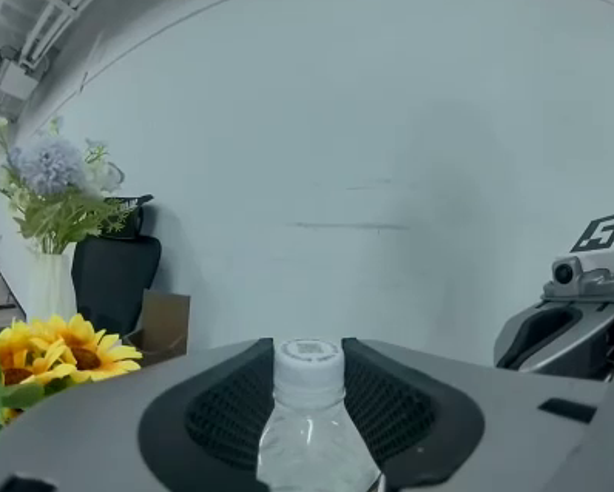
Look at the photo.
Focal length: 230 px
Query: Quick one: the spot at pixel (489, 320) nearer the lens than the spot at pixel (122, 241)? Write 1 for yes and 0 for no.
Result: 1
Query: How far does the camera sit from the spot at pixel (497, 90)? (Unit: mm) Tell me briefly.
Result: 457 millimetres from the camera.
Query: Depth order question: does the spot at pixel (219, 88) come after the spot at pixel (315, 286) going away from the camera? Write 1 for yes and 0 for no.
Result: 1
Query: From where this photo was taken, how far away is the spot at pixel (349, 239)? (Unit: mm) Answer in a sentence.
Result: Its depth is about 577 millimetres.
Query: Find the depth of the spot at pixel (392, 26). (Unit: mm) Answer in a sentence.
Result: I'd say 538 millimetres.
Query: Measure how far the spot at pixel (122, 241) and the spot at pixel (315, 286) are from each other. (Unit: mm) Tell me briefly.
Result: About 682 millimetres.
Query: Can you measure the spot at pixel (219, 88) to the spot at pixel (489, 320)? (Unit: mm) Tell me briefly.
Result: Close to 1111 millimetres.
